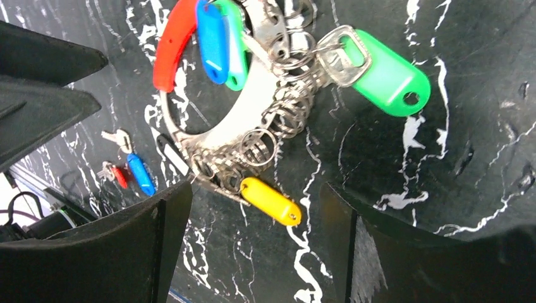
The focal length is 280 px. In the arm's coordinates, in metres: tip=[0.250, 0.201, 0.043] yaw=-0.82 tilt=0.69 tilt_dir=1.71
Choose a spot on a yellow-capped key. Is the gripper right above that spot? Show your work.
Yellow-capped key: pixel (259, 194)
Going straight down, the gripper lands at: (284, 161)
Error right in the picture ~ -0.014 m
Error up in the picture ~ -0.027 m
Picture right, in the arm's axes = (cos(yaw), sin(yaw)) = (cos(-0.82), sin(-0.82)) = (0.682, -0.731)
Picture up, in the arm's axes = (-sin(yaw), cos(yaw)) = (0.731, 0.682)
Move = error right * picture right + error up * picture up = -0.014 * (0.682, -0.731) + (-0.027) * (0.731, 0.682) = (-0.029, -0.008) m
Target = tip + move = (0.250, 0.201) + (-0.029, -0.008) = (0.221, 0.193) m
Distance to move = sqrt((-0.029)**2 + (-0.008)**2) = 0.030 m
Lined up (within 0.02 m)? 0.030 >= 0.02, so no
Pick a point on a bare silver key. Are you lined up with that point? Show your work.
Bare silver key: pixel (119, 137)
Going straight down, the gripper lands at: (284, 161)
Error right in the picture ~ -0.187 m
Error up in the picture ~ -0.029 m (measured in the arm's xy plane; from this camera angle, the point appears above the landing spot)
Picture right, in the arm's axes = (cos(yaw), sin(yaw)) = (cos(-0.82), sin(-0.82)) = (0.682, -0.731)
Picture up, in the arm's axes = (-sin(yaw), cos(yaw)) = (0.731, 0.682)
Move = error right * picture right + error up * picture up = -0.187 * (0.682, -0.731) + (-0.029) * (0.731, 0.682) = (-0.149, 0.117) m
Target = tip + move = (0.250, 0.201) + (-0.149, 0.117) = (0.101, 0.318) m
Distance to move = sqrt((-0.149)**2 + 0.117**2) = 0.189 m
Lined up (within 0.02 m)? 0.189 >= 0.02, so no
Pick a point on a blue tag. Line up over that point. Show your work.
Blue tag: pixel (211, 35)
Going straight down, the gripper lands at: (284, 161)
Error right in the picture ~ -0.039 m
Error up in the picture ~ 0.073 m
Picture right, in the arm's axes = (cos(yaw), sin(yaw)) = (cos(-0.82), sin(-0.82)) = (0.682, -0.731)
Picture up, in the arm's axes = (-sin(yaw), cos(yaw)) = (0.731, 0.682)
Move = error right * picture right + error up * picture up = -0.039 * (0.682, -0.731) + 0.073 * (0.731, 0.682) = (0.027, 0.078) m
Target = tip + move = (0.250, 0.201) + (0.027, 0.078) = (0.277, 0.279) m
Distance to move = sqrt(0.027**2 + 0.078**2) = 0.083 m
Lined up before the move (within 0.02 m)? 0.083 >= 0.02, so no
